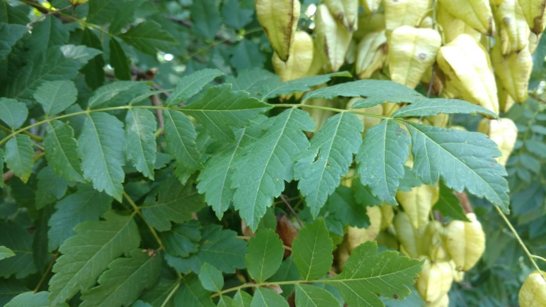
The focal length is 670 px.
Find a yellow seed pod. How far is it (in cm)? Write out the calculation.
Position in the image: (469, 71)
Edges: (450, 42), (496, 113)
Span in the image = √((496 − 450)² + (113 − 42)²) = 85 px
Actual span ≈ 5.0 cm
Distance from the camera = focal length × actual span / span in the image = 670 × 5.0 / 85 = 39.4 cm
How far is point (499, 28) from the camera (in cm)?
41.0
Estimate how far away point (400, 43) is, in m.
0.398
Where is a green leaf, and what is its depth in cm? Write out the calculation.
Position in the image: (269, 163)
Edges: (240, 215), (298, 109)
Span in the image = √((298 − 240)² + (215 − 109)²) = 121 px
Actual span ≈ 6.0 cm
Distance from the camera = focal length × actual span / span in the image = 670 × 6.0 / 121 = 33.2 cm
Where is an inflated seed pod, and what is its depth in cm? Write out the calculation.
Position in the image: (465, 242)
Edges: (465, 271), (467, 213)
Span in the image = √((467 − 465)² + (271 − 213)²) = 58 px
Actual span ≈ 3.8 cm
Distance from the camera = focal length × actual span / span in the image = 670 × 3.8 / 58 = 43.9 cm
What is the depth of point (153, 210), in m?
0.386
